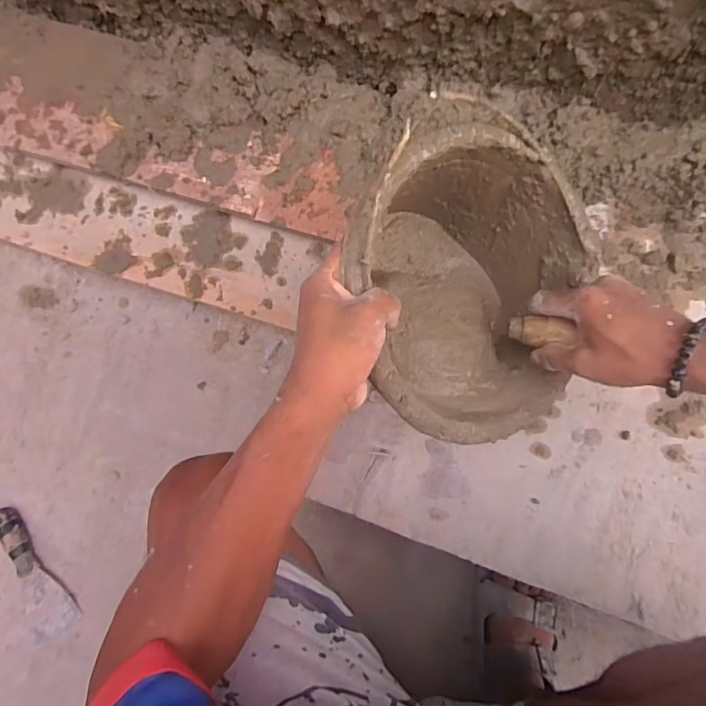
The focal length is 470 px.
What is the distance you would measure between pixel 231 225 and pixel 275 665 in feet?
1.878

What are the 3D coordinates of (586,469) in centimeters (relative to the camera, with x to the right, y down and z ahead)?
(25.7, 12.8, 52.2)

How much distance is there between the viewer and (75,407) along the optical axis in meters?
0.736

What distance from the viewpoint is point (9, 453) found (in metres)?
0.734

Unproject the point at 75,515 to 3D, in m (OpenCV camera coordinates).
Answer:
(-0.418, 0.244, 0.706)

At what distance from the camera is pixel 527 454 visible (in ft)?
1.756

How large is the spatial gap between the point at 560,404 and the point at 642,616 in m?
0.219

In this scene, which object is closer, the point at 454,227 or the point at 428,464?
the point at 454,227

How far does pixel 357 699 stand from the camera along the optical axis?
15.07 inches

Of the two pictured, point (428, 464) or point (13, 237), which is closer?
point (428, 464)

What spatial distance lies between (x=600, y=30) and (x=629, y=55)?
4.9 centimetres

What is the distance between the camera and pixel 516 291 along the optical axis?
49.6 cm

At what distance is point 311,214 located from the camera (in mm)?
680

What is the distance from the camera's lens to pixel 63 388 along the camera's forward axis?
74.0cm

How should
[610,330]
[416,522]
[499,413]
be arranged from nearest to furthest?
[610,330] → [499,413] → [416,522]

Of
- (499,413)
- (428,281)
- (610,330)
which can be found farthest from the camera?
(428,281)

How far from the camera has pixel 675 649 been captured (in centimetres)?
39.5

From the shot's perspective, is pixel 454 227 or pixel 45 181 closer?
pixel 454 227

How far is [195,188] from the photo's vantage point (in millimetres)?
685

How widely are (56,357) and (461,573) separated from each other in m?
0.694

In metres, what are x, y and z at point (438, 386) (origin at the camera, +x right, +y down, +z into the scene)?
(0.076, 0.029, 0.422)

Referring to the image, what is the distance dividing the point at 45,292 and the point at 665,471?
0.895m

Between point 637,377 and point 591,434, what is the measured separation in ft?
0.704
